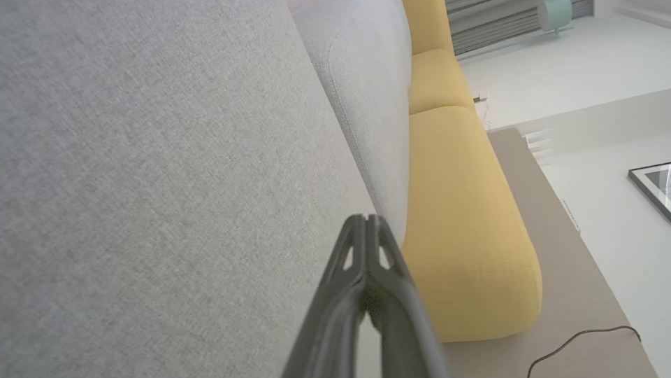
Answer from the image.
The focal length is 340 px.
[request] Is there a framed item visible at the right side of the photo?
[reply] Yes, part of a dark-framed item is visible at the right edge.
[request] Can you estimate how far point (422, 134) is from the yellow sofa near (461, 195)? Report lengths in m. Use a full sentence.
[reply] In the real scene, the yellow sofa near (461, 195) and point (422, 134) are separated by 0.54 m, point to point.
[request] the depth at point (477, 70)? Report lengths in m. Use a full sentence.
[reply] Point (477, 70) is at a depth of 2.95 m.
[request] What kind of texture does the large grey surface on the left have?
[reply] It has a fine, woven fabric texture with a flecked look.
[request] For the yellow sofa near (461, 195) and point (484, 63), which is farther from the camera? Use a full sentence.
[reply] Of the yellow sofa near (461, 195) and point (484, 63), the one sitting further away is point (484, 63).
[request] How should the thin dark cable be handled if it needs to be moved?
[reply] Lift it gently without yanking.
